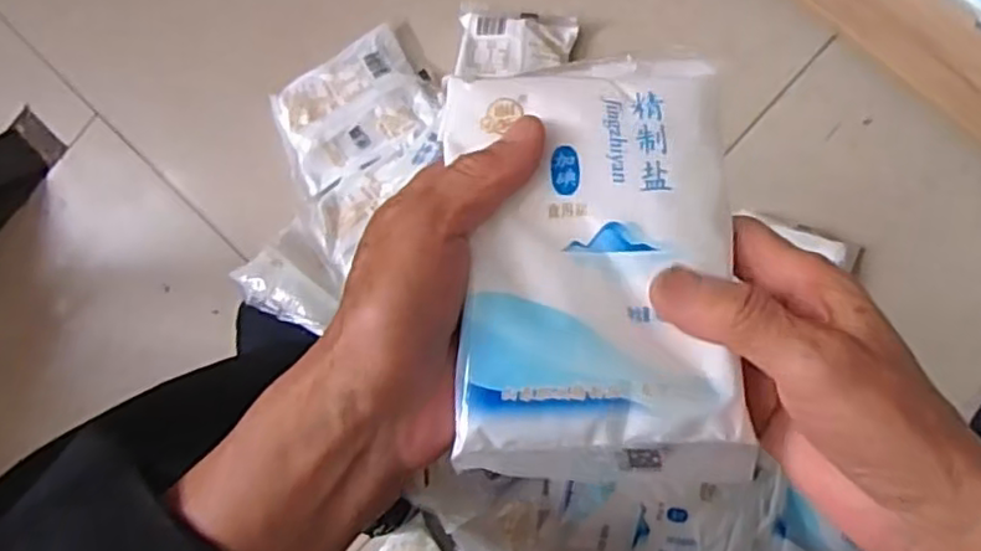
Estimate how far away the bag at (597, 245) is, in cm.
30.8
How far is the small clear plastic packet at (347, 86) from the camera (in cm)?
79.2
